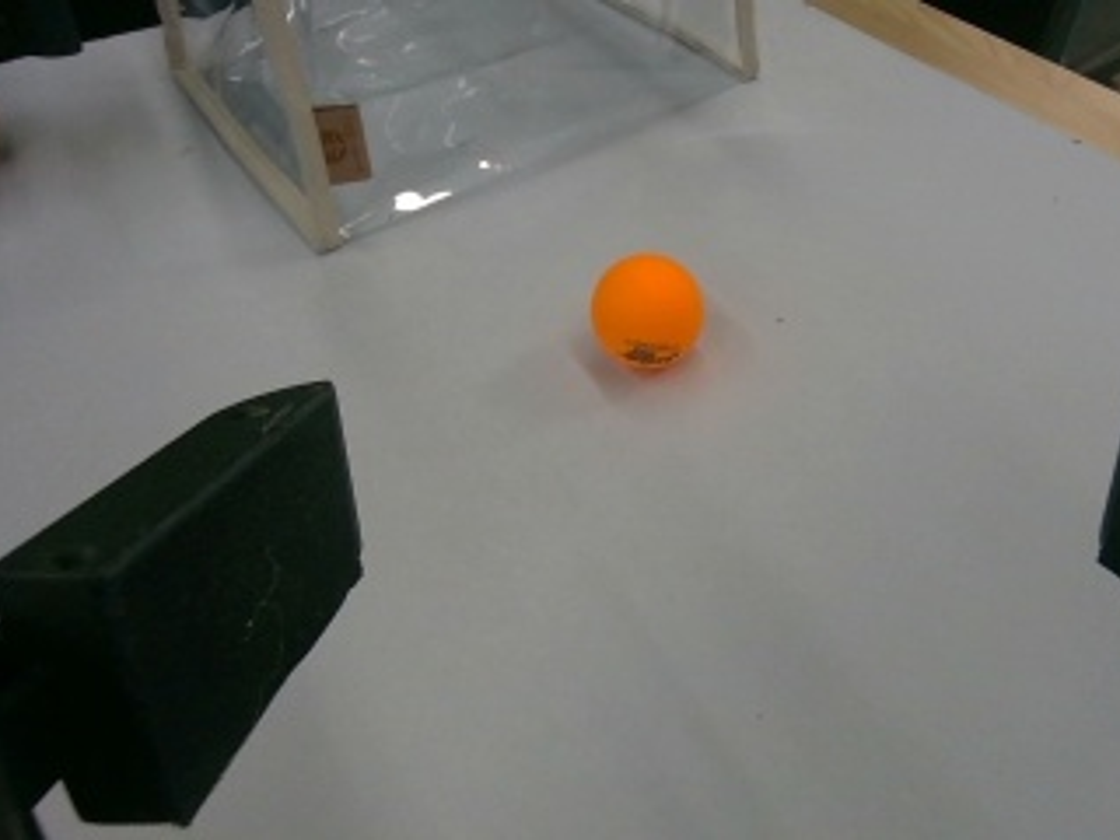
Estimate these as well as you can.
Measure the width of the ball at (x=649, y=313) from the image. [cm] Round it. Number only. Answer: 4
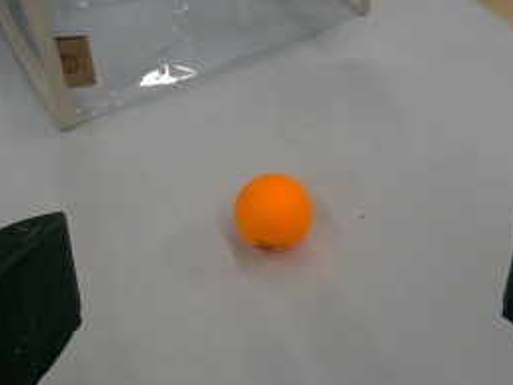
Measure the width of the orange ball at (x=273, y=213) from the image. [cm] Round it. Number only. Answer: 4
